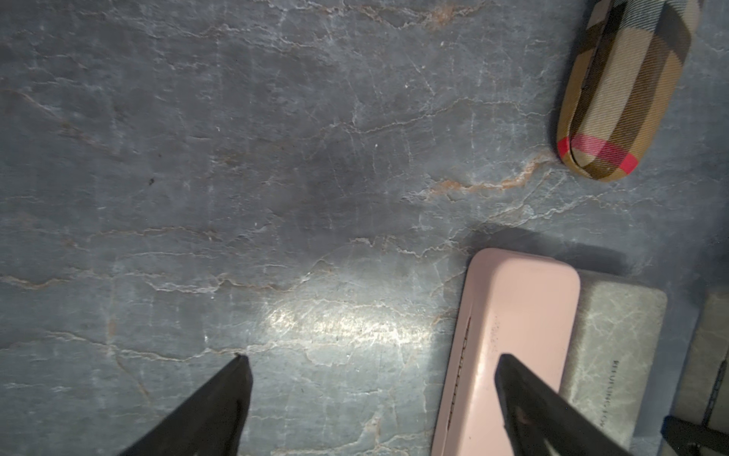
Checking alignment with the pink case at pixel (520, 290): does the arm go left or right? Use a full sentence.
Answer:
The pink case at pixel (520, 290) is positioned to the gripper's right.
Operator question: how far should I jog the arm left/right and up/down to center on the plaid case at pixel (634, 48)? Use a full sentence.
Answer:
The alignment correction needed for the plaid case at pixel (634, 48) in the gripper frame is 0.155 metres right and 0.107 metres up.
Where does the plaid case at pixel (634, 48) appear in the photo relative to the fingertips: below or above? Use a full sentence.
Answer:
The plaid case at pixel (634, 48) appears above the fingertips in the photo.
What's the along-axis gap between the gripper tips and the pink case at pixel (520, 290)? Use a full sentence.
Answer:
Moving straight along its axis, the tool tip reaches the level of the pink case at pixel (520, 290) after 0.059 metres.
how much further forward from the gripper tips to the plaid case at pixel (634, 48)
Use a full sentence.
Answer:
The forward distance from the fingertips along the approach axis to the plaid case at pixel (634, 48) is 0.112 metres.
